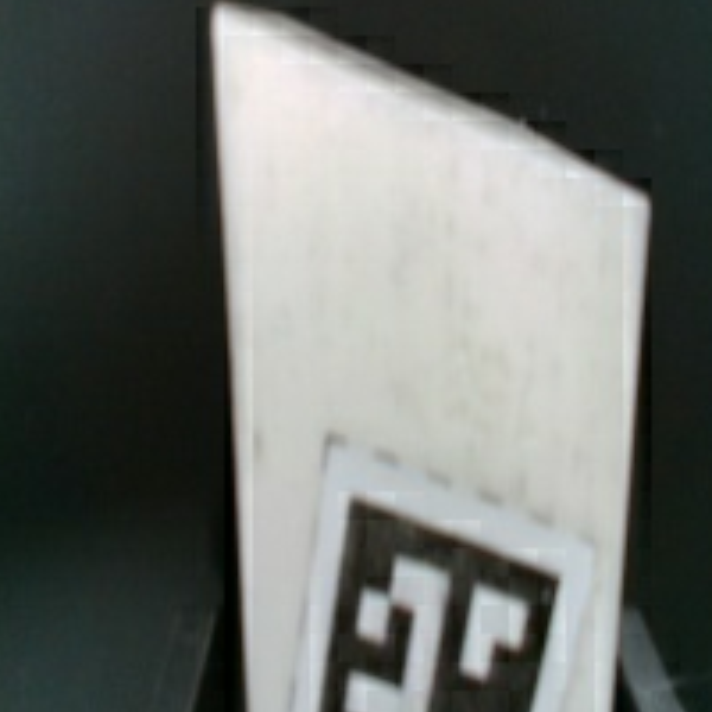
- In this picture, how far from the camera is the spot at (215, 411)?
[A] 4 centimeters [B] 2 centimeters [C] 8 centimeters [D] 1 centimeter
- C
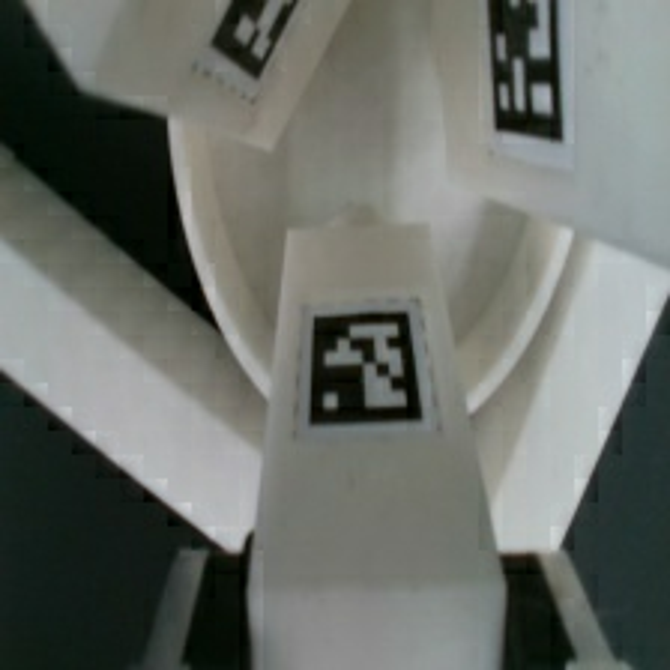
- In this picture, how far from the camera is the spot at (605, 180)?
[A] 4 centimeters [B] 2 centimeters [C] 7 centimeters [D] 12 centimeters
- C
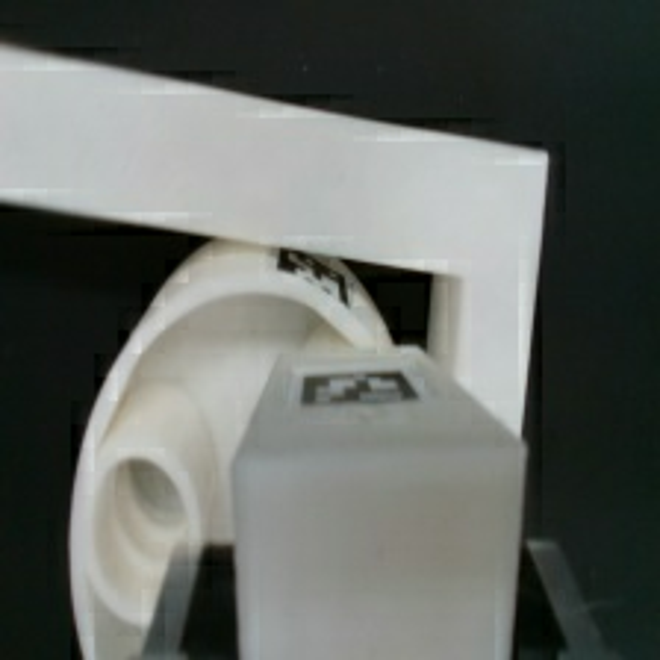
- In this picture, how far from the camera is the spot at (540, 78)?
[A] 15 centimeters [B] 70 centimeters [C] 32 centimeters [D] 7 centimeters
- A
